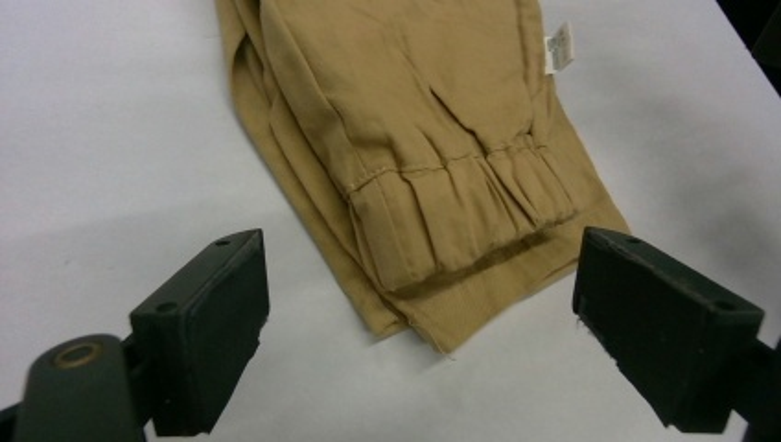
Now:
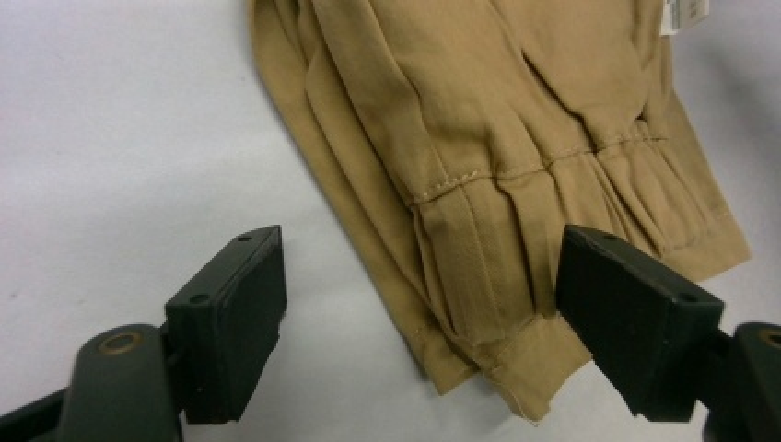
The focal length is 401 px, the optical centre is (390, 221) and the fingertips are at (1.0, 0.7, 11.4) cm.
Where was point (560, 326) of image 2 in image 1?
[476, 290]
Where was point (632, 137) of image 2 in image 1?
[516, 145]
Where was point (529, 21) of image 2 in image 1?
[437, 69]
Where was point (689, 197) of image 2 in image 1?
[560, 186]
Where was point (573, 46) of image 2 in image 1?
[470, 84]
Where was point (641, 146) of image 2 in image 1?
[525, 152]
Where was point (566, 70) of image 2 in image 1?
[464, 101]
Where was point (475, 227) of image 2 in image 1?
[386, 204]
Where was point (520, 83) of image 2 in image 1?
[427, 111]
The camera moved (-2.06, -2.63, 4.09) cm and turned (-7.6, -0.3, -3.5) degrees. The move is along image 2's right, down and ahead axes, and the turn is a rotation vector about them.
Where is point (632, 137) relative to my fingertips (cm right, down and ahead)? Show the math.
In image 1: (516, 145)
Lens distortion: small
Corrected for the turn = (516, 145) rotated by (7.6, 0.3, 3.5) degrees = (529, 96)
Parallax in x = 529 − 632 = -103 px
Pixels from centre = 529 − 390 = 139 px
Depth = (focal length × move right − pixels from centre × move ahead) ÷ parallax = (401 × (-2.06) − 139 × 4.09) ÷ (-103) = (-826.06 − 568.51) ÷ (-103) = -1394.57 ÷ (-103) = 13.5 cm
Right of the camera = (x − centre x) × depth ÷ focal length = (632 − 390) × 13.5 ÷ 401 = 8.1 cm
Down from the camera = (y − centre y) × depth ÷ focal length = (137 − 221) × 13.5 ÷ 401 = -2.8 cm
Offset = (right, down, depth) − fingertips = (8.1, -2.8, 13.5) − (1.0, 0.7, 11.4) = (7.1, -3.5, 2.1) cm
Between the fingers? no
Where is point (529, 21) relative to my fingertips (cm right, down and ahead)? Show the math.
In image 1: (437, 69)
Lens distortion: small
Corrected for the turn = (437, 69) rotated by (7.6, 0.3, 3.5) degrees = (454, 8)
Parallax in x = 454 − 529 = -75 px
Pixels from centre = 454 − 390 = 64 px
Depth = (focal length × move right − pixels from centre × move ahead) ÷ parallax = (401 × (-2.06) − 64 × 4.09) ÷ (-75) = (-826.06 − 261.76) ÷ (-75) = -1087.82 ÷ (-75) = 14.5 cm
Right of the camera = (x − centre x) × depth ÷ focal length = (529 − 390) × 14.5 ÷ 401 = 5.0 cm
Down from the camera = (y − centre y) × depth ÷ focal length = (21 − 221) × 14.5 ÷ 401 = -7.2 cm
Offset = (right, down, depth) − fingertips = (5.0, -7.2, 14.5) − (1.0, 0.7, 11.4) = (4.0, -7.9, 3.1) cm
Between the fingers? no
